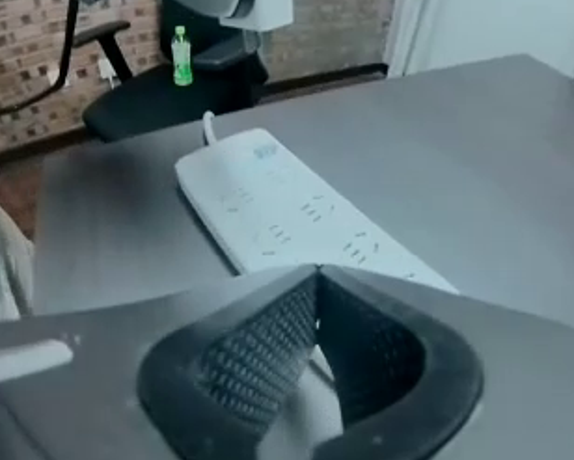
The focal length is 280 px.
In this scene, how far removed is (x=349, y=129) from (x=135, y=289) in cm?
25.5

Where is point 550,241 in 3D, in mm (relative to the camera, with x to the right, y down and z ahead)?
(249, 31, 215)

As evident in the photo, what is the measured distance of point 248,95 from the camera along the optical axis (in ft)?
2.367

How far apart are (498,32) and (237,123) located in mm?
1618

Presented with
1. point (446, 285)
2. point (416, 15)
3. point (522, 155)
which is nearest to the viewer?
point (446, 285)

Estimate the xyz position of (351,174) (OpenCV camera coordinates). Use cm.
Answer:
(6.1, -5.1, 25.9)

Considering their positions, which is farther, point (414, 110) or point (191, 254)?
point (414, 110)

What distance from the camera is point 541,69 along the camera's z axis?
49.5cm

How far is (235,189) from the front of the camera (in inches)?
8.04

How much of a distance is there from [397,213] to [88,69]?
56.33 inches

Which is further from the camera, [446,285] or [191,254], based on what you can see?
[191,254]

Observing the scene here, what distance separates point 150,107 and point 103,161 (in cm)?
66.4

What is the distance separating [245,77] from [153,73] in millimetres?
476

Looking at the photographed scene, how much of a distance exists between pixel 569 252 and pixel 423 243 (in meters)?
0.160

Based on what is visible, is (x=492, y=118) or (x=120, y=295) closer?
(x=120, y=295)

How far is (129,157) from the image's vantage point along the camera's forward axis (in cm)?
25.1

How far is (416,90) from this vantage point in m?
0.360

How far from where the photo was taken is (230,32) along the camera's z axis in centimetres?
74.7

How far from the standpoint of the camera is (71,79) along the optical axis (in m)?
1.002

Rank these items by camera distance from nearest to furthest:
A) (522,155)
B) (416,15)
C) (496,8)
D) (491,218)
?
(491,218), (522,155), (496,8), (416,15)

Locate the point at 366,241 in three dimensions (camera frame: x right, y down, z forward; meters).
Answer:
(0.051, 0.009, 0.185)

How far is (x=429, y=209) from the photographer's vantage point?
9.39 inches

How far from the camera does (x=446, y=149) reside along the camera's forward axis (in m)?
0.285
